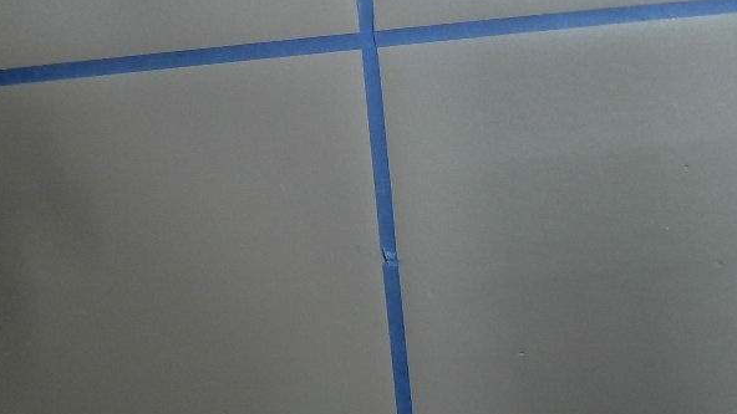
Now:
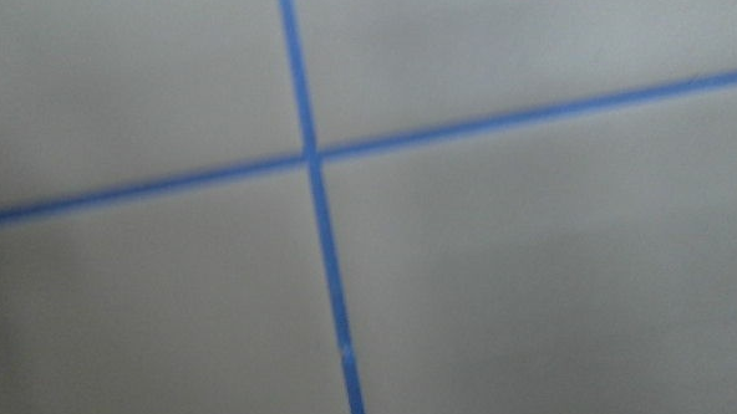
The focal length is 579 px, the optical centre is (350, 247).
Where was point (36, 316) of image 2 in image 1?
[43, 191]
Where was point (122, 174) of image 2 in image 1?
[150, 36]
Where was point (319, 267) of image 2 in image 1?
[366, 161]
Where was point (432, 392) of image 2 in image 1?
[478, 307]
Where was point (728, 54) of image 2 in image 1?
out of view
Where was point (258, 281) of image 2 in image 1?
[297, 171]
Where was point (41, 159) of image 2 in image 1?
[56, 10]
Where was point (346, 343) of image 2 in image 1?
[389, 248]
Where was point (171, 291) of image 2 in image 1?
[198, 175]
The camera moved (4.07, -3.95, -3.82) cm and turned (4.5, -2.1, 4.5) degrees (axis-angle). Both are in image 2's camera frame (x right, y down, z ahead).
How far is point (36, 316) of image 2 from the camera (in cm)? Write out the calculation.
In image 1: (43, 191)
Lens distortion: small
Without the rotation = (43, 191) rotated by (-4.5, 2.1, -4.5) degrees = (69, 260)
Disparity in y = 260 - 316 = -56 px
Pixels from centre = 260 - 247 = 13 px
Depth = (focal length × move down - pixels from centre × move ahead) / disparity = (579 × (-3.95) - 13 × (-3.82)) / (-56) = (-2287.05 - (-49.66)) / (-56) = -2237.39 / (-56) = 40.0 cm
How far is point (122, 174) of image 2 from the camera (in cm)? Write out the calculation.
In image 1: (150, 36)
Lens distortion: small
Without the rotation = (150, 36) rotated by (-4.5, 2.1, -4.5) degrees = (164, 103)
Disparity in y = 103 - 174 = -71 px
Pixels from centre = 103 - 247 = -144 px
Depth = (focal length × move down - pixels from centre × move ahead) / disparity = (579 × (-3.95) - (-144) × (-3.82)) / (-71) = (-2287.05 - 550.08) / (-71) = -2837.13 / (-71) = 40.0 cm
